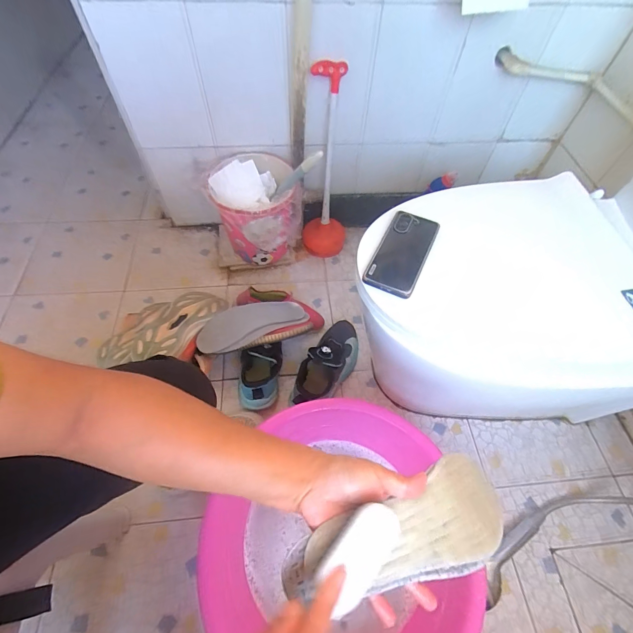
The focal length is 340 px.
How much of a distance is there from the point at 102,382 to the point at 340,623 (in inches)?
24.04

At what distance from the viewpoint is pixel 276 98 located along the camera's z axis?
1.090 meters

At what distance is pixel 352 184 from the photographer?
3.455 ft

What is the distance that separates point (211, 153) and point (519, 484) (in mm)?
1132

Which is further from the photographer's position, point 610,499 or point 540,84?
point 540,84

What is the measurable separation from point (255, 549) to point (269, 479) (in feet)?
1.498

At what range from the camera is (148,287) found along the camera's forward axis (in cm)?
100.9

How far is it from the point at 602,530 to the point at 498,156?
0.984m

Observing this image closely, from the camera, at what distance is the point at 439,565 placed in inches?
11.68

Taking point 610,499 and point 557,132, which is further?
point 557,132

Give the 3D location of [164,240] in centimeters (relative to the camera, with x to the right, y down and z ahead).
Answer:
(-50.1, -25.1, 110.9)

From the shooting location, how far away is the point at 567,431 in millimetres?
837

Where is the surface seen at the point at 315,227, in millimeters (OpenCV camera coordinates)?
(-4, -271, 1028)

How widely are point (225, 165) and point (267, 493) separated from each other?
0.849 metres

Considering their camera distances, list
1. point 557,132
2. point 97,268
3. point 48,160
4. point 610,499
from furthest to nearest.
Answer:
point 48,160 → point 97,268 → point 557,132 → point 610,499

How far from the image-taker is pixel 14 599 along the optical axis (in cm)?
41.2

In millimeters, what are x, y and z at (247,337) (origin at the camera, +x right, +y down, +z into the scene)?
(-161, 48, 777)

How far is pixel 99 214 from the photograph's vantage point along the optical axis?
3.935ft

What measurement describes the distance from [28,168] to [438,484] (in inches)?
69.71

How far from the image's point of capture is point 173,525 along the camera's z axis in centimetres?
68.9

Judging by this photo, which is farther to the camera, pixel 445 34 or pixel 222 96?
pixel 222 96

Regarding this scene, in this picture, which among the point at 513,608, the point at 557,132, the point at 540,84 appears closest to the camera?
the point at 513,608

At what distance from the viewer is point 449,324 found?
58.0cm
